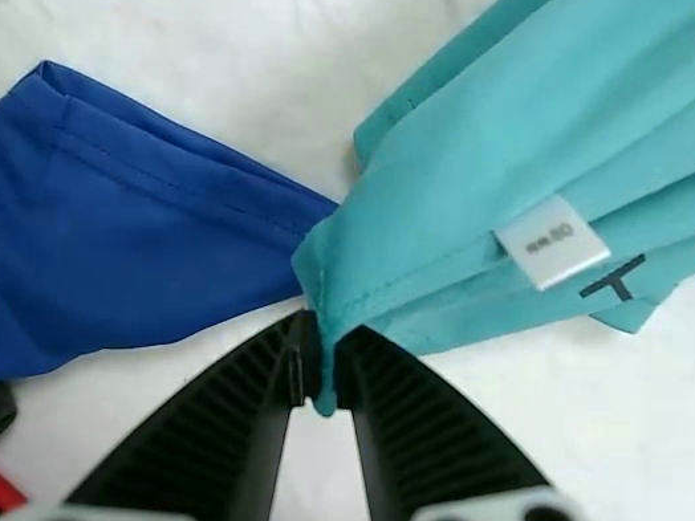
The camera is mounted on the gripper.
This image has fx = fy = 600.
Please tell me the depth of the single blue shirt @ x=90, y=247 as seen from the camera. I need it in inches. 7.2 in
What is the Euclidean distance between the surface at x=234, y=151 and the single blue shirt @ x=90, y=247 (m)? 0.053 m
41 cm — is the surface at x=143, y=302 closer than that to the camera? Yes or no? Yes
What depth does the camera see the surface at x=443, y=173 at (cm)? 12.9 cm
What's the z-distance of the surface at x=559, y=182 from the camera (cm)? 12.7 cm
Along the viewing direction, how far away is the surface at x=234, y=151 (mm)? 180 mm
